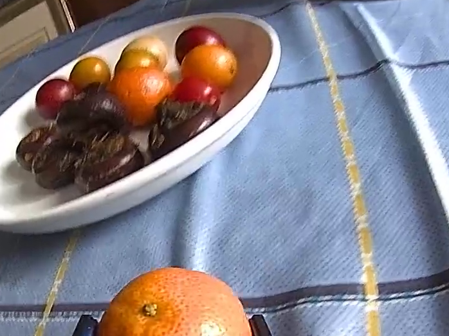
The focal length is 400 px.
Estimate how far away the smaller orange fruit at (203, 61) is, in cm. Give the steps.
True size ≈ 3.5 cm
Edge pixels: (185, 55), (237, 72)
Size in the image = √((237 − 185)² + (72 − 55)²) = 55 px
Distance = focal length × true size / size in the image = 400 × 3.5 / 55 = 25.5 cm
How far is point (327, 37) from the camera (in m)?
0.282
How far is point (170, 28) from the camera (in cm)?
33.6
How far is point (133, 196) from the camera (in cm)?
18.6
